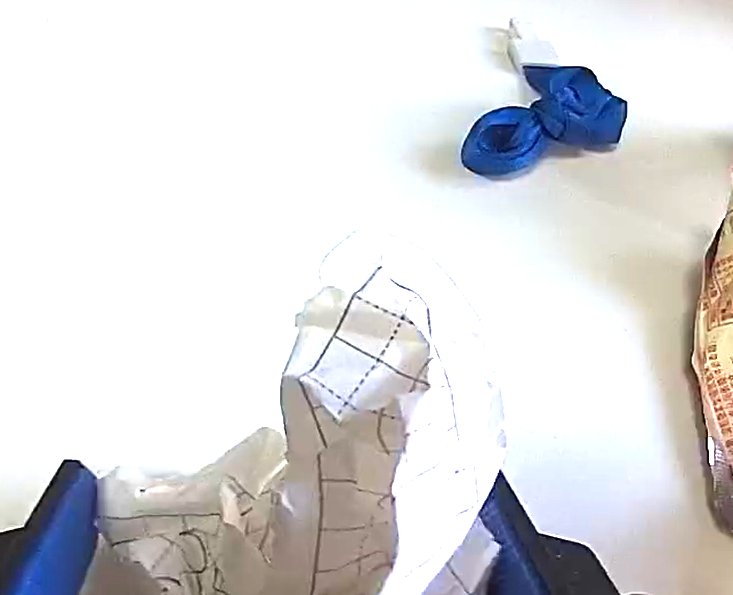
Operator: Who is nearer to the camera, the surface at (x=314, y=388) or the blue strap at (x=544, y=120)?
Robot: The surface at (x=314, y=388)
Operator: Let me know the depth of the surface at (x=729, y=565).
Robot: 139 mm
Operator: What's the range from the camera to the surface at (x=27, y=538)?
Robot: 85 mm
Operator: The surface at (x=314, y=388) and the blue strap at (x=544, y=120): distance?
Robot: 157 mm
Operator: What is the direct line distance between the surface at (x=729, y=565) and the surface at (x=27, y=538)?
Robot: 146 mm
